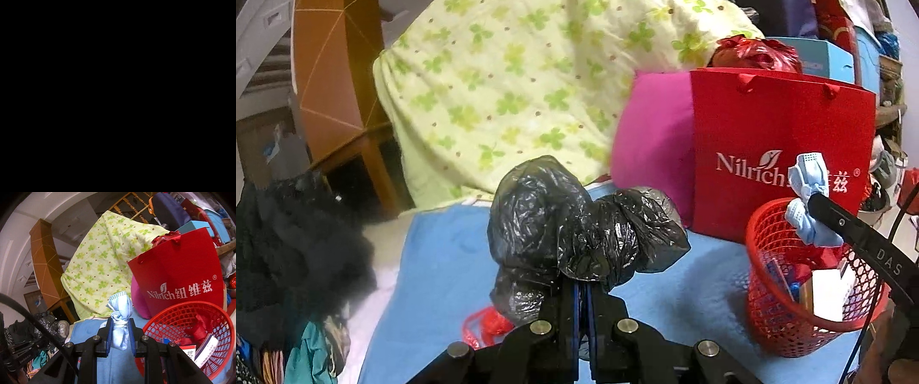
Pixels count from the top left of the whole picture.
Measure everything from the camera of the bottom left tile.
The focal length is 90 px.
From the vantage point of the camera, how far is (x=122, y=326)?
120 millimetres

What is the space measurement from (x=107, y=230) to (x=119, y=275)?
618mm

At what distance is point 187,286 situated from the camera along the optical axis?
198 mm

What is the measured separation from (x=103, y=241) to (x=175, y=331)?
1.225m

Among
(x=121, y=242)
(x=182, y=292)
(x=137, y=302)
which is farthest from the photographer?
(x=121, y=242)

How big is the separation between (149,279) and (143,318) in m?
0.313

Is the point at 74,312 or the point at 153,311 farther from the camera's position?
the point at 74,312

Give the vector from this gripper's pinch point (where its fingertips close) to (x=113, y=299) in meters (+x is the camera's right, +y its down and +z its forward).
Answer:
(-0.010, -0.031, 0.006)

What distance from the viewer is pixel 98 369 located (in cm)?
28.2

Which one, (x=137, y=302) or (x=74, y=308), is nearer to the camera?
(x=137, y=302)

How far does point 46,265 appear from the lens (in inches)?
37.06

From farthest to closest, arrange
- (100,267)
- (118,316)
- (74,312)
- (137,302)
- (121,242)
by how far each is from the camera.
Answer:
1. (74,312)
2. (100,267)
3. (121,242)
4. (137,302)
5. (118,316)

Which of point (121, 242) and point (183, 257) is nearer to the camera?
point (183, 257)

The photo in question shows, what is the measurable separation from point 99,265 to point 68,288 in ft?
1.775

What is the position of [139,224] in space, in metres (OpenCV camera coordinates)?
(0.188, -0.683, 0.643)

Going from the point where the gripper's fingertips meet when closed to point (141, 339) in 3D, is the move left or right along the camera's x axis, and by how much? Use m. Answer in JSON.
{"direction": "right", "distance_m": 0.019}

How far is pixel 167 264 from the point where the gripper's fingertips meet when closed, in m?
0.190

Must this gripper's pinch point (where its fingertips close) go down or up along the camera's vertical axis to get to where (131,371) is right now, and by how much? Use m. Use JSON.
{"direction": "down", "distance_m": 0.216}

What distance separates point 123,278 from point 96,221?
9.377ft

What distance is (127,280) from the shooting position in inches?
40.86

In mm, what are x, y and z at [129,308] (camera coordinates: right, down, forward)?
(15, 18, 130)

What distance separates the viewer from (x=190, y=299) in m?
0.207

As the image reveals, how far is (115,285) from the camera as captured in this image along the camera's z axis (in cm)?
108.5

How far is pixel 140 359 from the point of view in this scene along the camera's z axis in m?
0.142

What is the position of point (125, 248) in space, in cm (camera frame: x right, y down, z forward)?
(4.8, -44.0, 74.9)

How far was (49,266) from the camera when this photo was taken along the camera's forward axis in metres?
0.980

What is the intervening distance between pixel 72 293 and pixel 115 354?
1.024 metres
